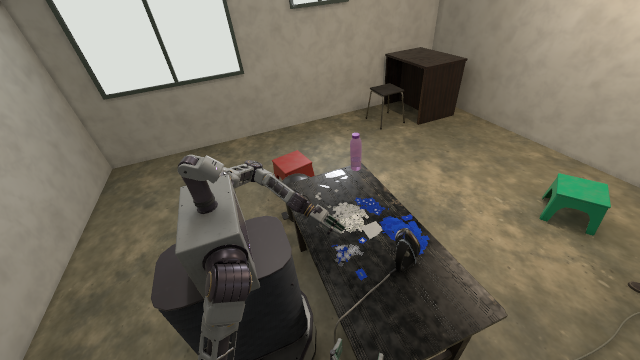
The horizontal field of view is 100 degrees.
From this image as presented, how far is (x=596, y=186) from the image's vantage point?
1.999m

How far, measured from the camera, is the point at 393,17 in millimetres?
3609

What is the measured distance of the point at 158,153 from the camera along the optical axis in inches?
136.49

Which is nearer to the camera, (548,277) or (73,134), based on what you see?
(548,277)

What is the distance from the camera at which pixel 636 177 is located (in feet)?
7.625

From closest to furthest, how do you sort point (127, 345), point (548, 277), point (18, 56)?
point (127, 345), point (548, 277), point (18, 56)

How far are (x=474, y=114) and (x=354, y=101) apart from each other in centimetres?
167.7

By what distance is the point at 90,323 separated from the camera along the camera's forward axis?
5.790 ft

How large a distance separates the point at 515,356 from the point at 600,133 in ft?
7.605

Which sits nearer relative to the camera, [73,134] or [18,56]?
[18,56]

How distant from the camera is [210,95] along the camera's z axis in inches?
130.57

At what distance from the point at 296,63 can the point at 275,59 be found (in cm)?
27.9

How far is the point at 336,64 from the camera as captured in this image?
3.676 meters

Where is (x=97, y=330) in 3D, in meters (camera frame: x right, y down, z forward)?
(-1.431, 0.968, 1.723)

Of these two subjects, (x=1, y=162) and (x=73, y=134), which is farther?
(x=73, y=134)

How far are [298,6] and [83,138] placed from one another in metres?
2.818

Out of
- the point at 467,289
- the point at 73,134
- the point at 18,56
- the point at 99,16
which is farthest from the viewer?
the point at 73,134

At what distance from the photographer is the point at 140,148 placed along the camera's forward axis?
11.012ft

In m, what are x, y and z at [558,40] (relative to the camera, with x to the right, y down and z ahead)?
(2.288, -1.338, 2.571)

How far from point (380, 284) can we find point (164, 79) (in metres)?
3.199

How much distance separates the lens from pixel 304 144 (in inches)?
135.66

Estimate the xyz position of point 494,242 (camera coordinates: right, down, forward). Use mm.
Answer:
(1303, 467, 2001)

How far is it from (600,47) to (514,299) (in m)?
2.330
